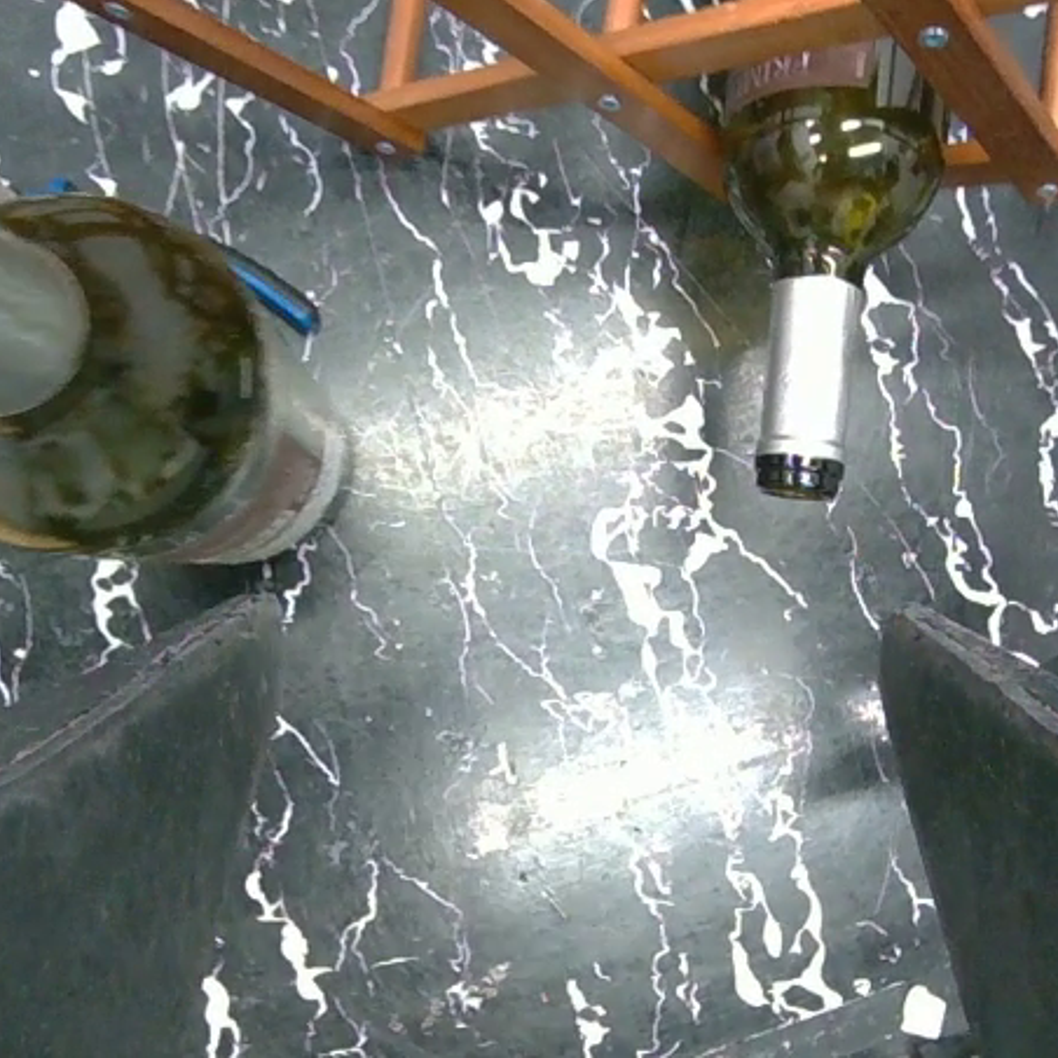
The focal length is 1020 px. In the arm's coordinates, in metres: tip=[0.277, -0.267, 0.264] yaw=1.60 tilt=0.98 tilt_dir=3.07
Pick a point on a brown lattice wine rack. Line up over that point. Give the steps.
Brown lattice wine rack: at (558, 43)
Where the gripper would land: (492, 614)
Gap right in the picture ≈ 0.011 m
Gap up in the picture ≈ 0.166 m
Picture right, in the arm's axes = (cos(yaw), sin(yaw)) = (cos(1.60), sin(1.60)) = (-0.029, 1.000)
Picture up, in the arm's axes = (-sin(yaw), cos(yaw)) = (-1.000, -0.029)
Move = gap right × picture right + gap up × picture up = 0.011 × (-0.029, 1.000) + 0.166 × (-1.000, -0.029) = (-0.166, 0.006) m
Goal = tip + move = (0.277, -0.267) + (-0.166, 0.006) = (0.111, -0.261) m
Length of the move = √((-0.166)² + 0.006²) = 0.166 m
Lined up already (within 0.02 m)? 0.166 ≥ 0.02, so no
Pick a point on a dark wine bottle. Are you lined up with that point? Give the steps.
Dark wine bottle: at (825, 169)
Where the gripper would land: (492, 614)
Gap right in the picture ≈ 0.096 m
Gap up in the picture ≈ 0.139 m
Picture right, in the arm's axes = (cos(yaw), sin(yaw)) = (cos(1.60), sin(1.60)) = (-0.029, 1.000)
Picture up, in the arm's axes = (-sin(yaw), cos(yaw)) = (-1.000, -0.029)
Move = gap right × picture right + gap up × picture up = 0.096 × (-0.029, 1.000) + 0.139 × (-1.000, -0.029) = (-0.142, 0.092) m
Goal = tip + move = (0.277, -0.267) + (-0.142, 0.092) = (0.135, -0.175) m
Length of the move = √((-0.142)² + 0.092²) = 0.169 m
Lined up (within 0.02 m)? 0.169 ≥ 0.02, so no
